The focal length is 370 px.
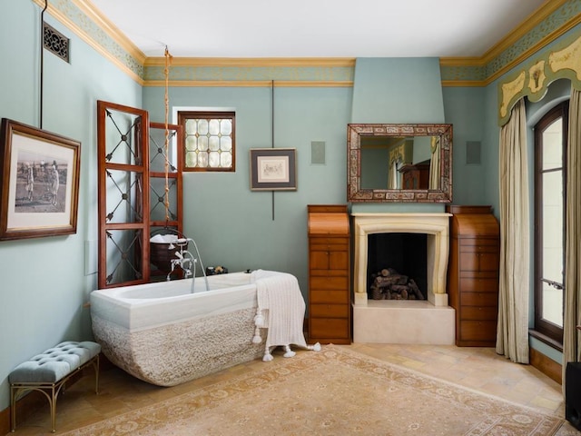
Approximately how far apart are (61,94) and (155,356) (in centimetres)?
209

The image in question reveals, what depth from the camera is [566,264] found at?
2.71 metres

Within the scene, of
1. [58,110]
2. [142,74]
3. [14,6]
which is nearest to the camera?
[14,6]

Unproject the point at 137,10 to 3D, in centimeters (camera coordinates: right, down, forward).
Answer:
(-129, -175, 311)

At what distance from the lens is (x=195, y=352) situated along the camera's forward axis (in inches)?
116

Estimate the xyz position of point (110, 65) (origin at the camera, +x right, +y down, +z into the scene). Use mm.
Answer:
(-1708, -1442, 3486)

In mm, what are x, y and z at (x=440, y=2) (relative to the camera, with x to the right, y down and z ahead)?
(1211, -1737, 2963)

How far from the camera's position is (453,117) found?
420 centimetres

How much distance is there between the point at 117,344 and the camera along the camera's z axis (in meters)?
2.72

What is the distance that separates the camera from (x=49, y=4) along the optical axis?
2613 millimetres

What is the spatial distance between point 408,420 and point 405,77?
3.36 metres

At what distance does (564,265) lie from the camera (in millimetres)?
3020

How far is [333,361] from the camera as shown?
11.0ft

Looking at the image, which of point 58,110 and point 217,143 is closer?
point 58,110

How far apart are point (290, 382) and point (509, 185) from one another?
2.66 meters

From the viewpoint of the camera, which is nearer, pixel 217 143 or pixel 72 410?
pixel 72 410

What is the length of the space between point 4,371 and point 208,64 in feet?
11.2

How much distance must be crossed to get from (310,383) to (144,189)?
2.34 meters

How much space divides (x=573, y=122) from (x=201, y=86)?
3.53 m

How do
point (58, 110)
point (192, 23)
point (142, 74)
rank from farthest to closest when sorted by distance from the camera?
point (142, 74), point (192, 23), point (58, 110)

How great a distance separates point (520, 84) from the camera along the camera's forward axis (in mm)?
3289

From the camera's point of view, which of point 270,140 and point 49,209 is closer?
point 49,209

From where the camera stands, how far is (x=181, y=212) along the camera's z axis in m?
4.07
